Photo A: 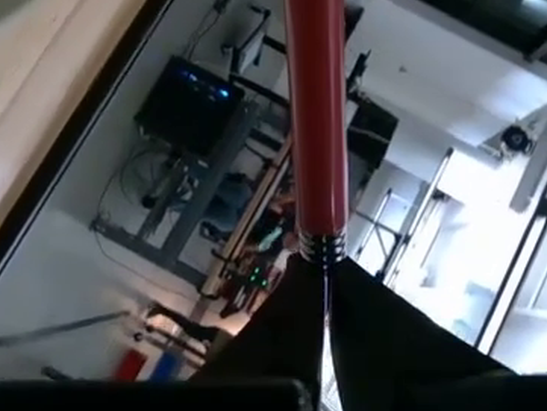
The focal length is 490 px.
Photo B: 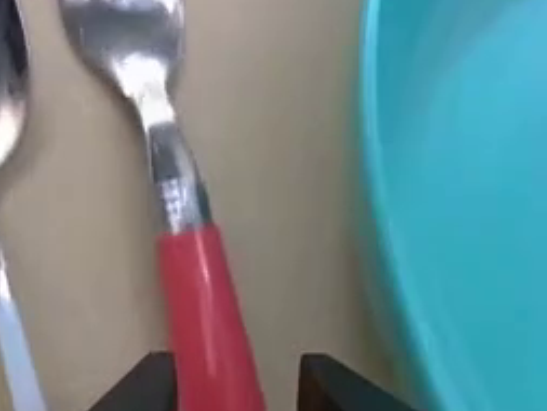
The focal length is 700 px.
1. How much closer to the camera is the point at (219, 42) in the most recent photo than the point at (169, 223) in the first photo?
3.15 m
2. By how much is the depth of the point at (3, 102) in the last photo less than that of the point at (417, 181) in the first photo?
5.02 m
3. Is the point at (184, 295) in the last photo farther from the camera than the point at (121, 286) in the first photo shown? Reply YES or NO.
NO
